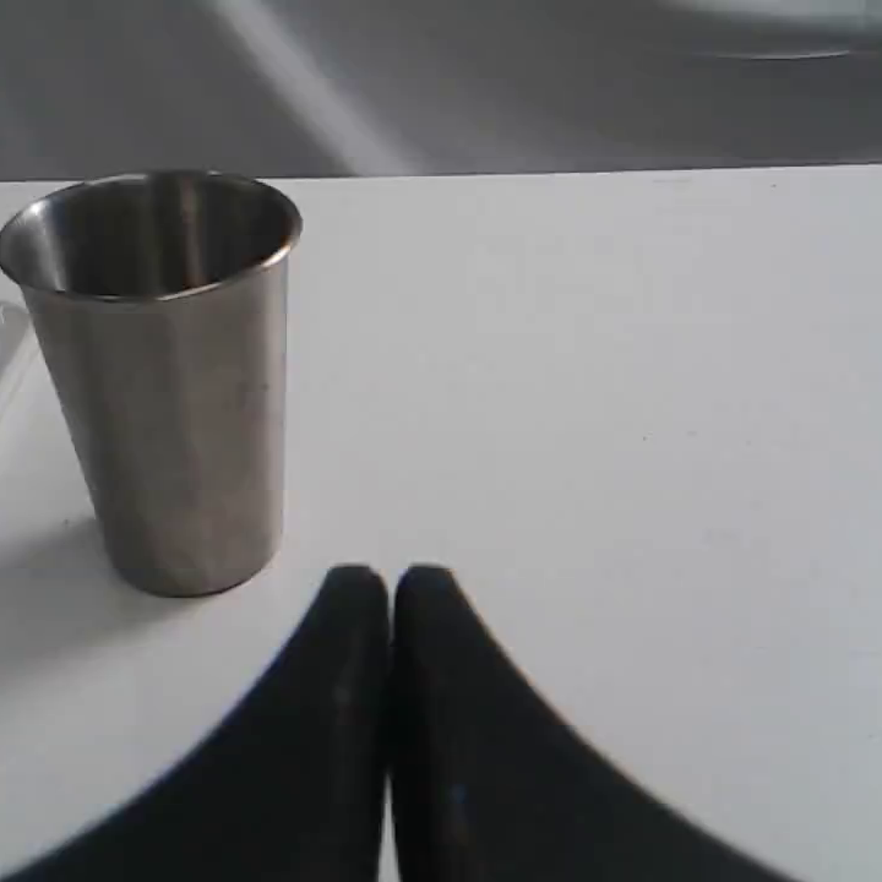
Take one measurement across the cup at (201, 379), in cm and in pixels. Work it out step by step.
Actual size ≈ 13.5 cm
Edges: (124, 176), (270, 559)
Apparent size = √((270 − 124)² + (559 − 176)²) = 410 px
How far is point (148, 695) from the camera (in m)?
0.333
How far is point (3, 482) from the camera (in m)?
0.419
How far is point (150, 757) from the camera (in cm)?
31.2
